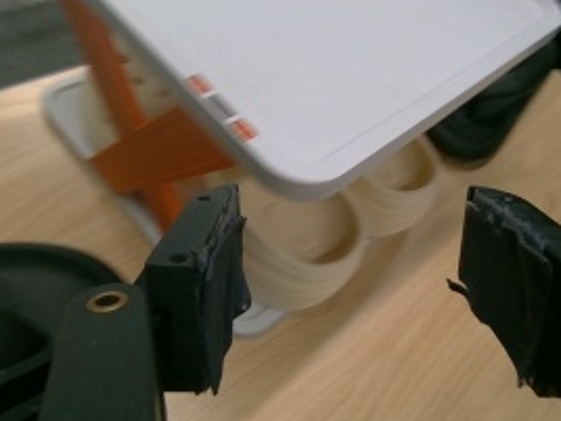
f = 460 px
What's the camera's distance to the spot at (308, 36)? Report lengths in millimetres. Maybe 211 millimetres.
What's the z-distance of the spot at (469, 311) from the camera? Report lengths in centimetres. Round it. About 34 centimetres from the camera.
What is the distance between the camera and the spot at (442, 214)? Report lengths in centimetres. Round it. The camera is 39 centimetres from the spot at (442, 214).
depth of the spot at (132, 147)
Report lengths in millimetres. That's 248 millimetres.
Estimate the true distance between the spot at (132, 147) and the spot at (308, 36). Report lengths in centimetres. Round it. About 11 centimetres.
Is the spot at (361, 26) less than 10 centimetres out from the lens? no
